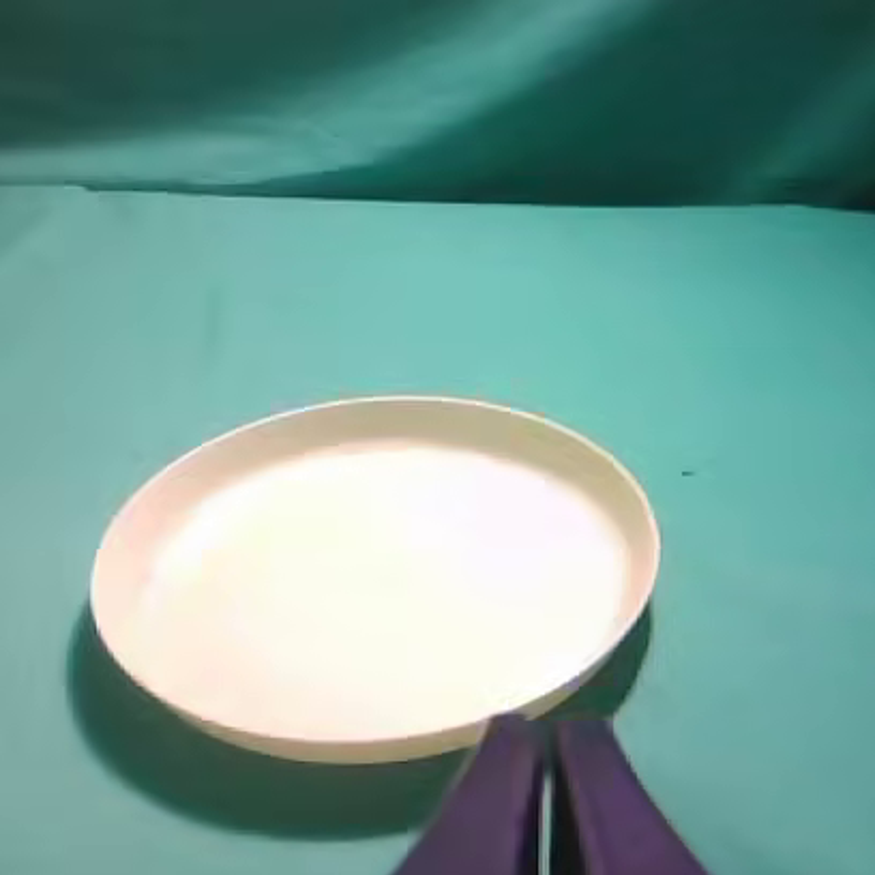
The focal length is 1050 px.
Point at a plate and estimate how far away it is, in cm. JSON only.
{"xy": [376, 567], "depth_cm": 37.7}
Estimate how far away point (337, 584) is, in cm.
36.9
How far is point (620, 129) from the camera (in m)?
0.680
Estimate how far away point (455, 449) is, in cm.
43.7
